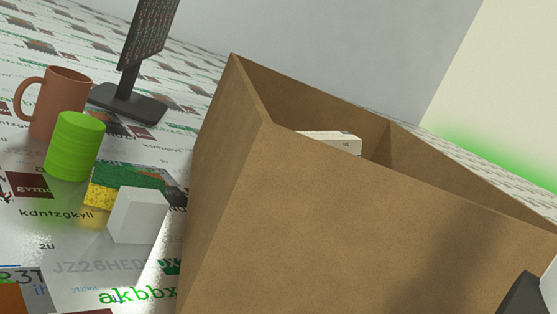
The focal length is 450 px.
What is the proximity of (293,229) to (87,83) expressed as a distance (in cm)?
45.6

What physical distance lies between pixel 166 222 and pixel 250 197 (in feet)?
0.866

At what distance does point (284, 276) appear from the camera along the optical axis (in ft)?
1.416

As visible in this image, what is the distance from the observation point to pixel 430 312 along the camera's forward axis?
1.546ft

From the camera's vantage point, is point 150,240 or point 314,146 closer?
point 314,146

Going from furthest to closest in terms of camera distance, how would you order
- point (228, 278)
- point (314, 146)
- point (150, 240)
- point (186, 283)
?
point (150, 240) > point (186, 283) > point (228, 278) > point (314, 146)

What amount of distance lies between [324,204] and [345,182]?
0.027 m

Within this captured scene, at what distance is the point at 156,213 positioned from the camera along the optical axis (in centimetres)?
53.9

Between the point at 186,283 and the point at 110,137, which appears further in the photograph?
the point at 110,137

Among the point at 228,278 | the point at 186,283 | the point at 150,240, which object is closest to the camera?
the point at 228,278

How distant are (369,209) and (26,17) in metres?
1.580

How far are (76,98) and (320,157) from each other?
1.528 ft

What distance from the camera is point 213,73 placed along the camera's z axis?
2.199 m

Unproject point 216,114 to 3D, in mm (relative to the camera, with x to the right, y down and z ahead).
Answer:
(-107, -72, 770)

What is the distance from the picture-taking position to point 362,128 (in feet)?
3.372

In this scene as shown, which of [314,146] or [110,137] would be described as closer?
[314,146]

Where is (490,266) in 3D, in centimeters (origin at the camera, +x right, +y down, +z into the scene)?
(21.8, 11.3, 46.4)

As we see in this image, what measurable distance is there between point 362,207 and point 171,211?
13.24 inches

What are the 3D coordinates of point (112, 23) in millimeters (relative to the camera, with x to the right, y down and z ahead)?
(-865, -690, 2350)

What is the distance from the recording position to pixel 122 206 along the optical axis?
0.525 meters

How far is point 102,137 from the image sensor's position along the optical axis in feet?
2.048

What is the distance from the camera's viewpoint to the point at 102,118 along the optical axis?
0.915 meters

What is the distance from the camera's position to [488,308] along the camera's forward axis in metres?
0.481
